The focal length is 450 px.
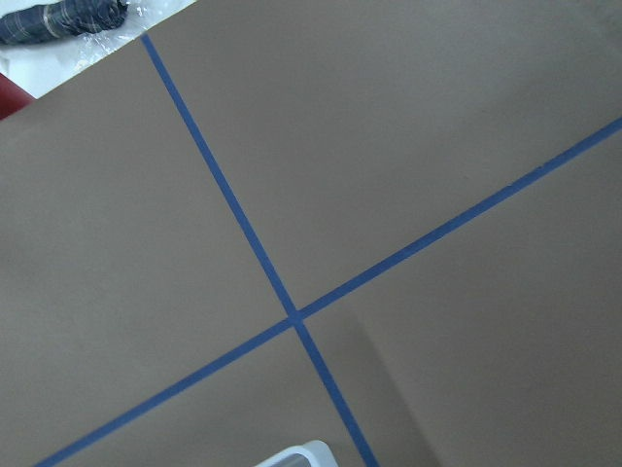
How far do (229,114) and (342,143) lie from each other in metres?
0.130

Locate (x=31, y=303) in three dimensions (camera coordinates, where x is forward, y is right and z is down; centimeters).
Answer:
(47.0, -29.2, 7.0)

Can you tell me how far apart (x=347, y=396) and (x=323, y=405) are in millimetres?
23

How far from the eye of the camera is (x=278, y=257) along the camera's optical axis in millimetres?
439

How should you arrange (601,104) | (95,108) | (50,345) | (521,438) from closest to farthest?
(521,438)
(601,104)
(50,345)
(95,108)

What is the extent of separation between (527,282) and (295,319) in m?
0.207

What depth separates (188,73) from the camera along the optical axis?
0.516m

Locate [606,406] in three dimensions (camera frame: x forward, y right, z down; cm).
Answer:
(35.8, 23.6, 13.6)

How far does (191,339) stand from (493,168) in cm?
32.8

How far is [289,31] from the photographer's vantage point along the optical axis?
508 mm

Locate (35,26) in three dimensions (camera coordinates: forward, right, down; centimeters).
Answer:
(70.6, -43.4, -32.9)

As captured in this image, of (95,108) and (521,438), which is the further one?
(95,108)

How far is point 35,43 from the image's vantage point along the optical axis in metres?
0.728

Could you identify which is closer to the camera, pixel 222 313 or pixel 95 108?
pixel 222 313

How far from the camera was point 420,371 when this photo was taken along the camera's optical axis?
0.389m

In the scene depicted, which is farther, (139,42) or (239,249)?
(139,42)

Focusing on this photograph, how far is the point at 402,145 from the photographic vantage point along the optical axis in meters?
0.448

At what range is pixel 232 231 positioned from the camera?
1.490 ft

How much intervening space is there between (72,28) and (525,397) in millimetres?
783

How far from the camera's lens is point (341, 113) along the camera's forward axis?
1.538 ft

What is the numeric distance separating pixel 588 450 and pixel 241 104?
17.73 inches

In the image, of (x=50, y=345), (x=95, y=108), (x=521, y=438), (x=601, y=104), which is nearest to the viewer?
(x=521, y=438)

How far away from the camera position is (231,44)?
1.695 ft
